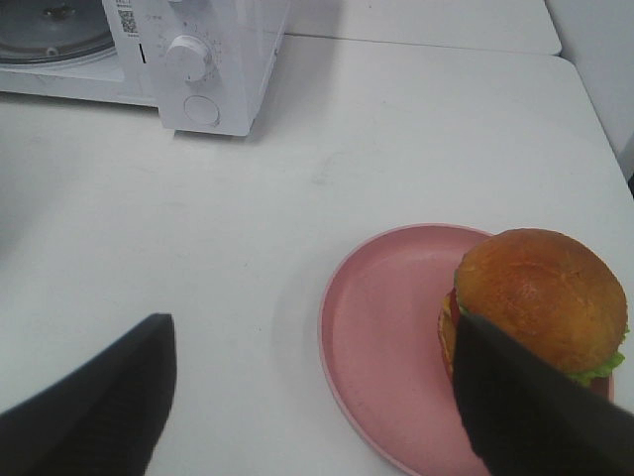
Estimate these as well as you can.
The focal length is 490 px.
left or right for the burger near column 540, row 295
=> right
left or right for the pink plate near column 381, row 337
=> right
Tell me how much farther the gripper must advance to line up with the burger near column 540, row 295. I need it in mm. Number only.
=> 136
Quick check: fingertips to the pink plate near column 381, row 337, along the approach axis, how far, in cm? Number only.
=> 22.3
